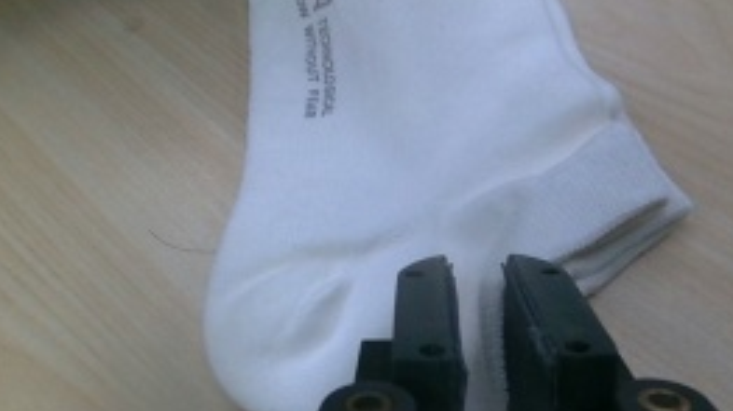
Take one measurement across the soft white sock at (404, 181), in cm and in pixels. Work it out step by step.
Physical size ~ 9.6 cm
Opposite edges: (248, 171), (686, 199)
Size in pixels = sqrt((686 - 248)**2 + (199 - 171)**2) = 439 px
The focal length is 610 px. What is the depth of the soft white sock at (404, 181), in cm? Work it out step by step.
Distance = focal length * physical size / size in pixels = 610 * 9.6 / 439 = 13.3 cm
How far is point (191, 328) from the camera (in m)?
0.127
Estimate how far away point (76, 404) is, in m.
0.121
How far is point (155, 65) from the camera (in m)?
0.166
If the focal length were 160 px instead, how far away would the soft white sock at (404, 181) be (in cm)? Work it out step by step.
Distance = focal length * physical size / size in pixels = 160 * 9.6 / 439 = 3.5 cm
